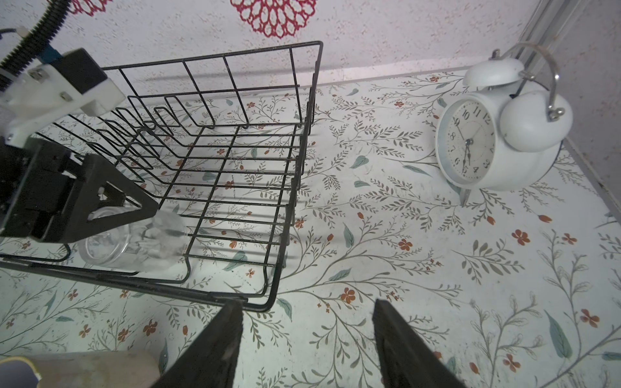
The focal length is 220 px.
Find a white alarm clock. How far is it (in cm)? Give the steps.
Position in the image: (497, 134)
Opposite edges: (480, 62), (522, 188)
Span in the image = √((522 - 480)² + (188 - 62)²) = 133 px
Real span ≈ 12.9 cm
Distance = focal length · real span / span in the image = 220 · 12.9 / 133 = 21.3 cm
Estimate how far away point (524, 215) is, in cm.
26.2
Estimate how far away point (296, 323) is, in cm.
24.3
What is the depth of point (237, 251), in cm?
29.9
